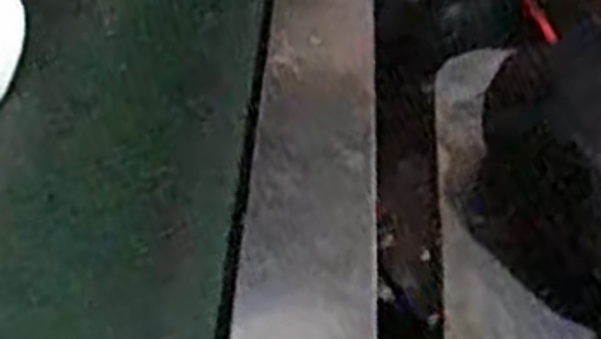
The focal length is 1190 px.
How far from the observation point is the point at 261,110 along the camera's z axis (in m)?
0.839

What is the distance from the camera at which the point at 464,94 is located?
870 millimetres

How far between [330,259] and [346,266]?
0.47 inches

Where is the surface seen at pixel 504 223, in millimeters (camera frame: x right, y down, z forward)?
(127, 34, 743)

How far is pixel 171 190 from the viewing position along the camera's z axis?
0.785m

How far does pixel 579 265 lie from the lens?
0.702 meters

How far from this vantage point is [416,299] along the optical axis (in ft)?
2.319

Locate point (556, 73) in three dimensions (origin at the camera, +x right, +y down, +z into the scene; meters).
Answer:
(0.171, -0.064, 0.800)

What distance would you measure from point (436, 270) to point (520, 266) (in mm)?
54

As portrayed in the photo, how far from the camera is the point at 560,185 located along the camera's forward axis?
743 mm

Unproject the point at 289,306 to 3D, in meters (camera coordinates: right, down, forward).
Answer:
(-0.007, 0.079, 0.686)

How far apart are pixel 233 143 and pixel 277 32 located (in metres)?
0.150

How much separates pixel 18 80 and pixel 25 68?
0.013 meters

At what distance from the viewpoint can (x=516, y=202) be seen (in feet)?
2.460

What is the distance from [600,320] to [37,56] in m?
0.484

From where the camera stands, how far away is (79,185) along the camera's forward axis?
2.603 ft

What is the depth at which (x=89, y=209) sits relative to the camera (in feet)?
2.532

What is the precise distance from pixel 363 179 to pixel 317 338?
0.131 metres
